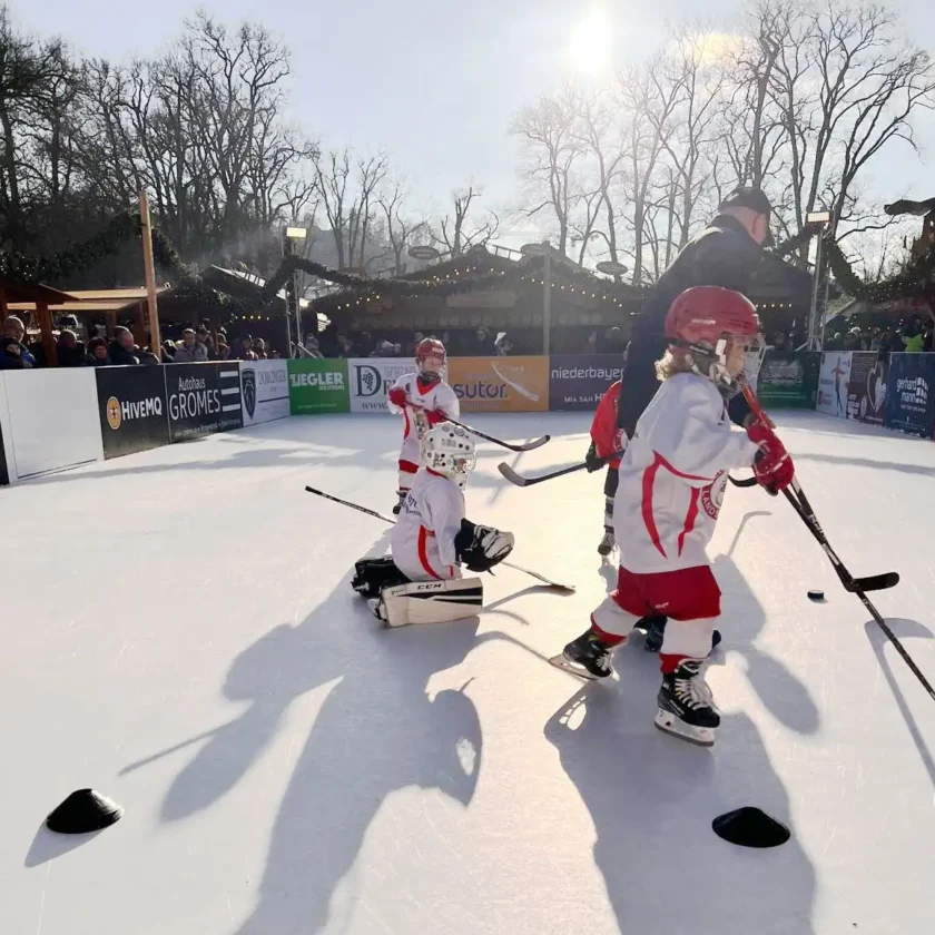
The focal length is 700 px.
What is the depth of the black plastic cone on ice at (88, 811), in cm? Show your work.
Edge pixels: (45, 823), (121, 809)
Real span ≈ 20.6 cm
Apparent span = √((121 − 45)² + (823 − 809)²) = 77 px
Distance from the camera = focal length × real span / apparent span = 700 × 20.6 / 77 = 187.3 cm
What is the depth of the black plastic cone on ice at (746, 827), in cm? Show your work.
Edge pixels: (712, 829), (789, 829)
Real span ≈ 19.4 cm
Apparent span = 789 − 712 = 77 px
Distance from the camera = focal length × real span / apparent span = 700 × 19.4 / 77 = 176.4 cm
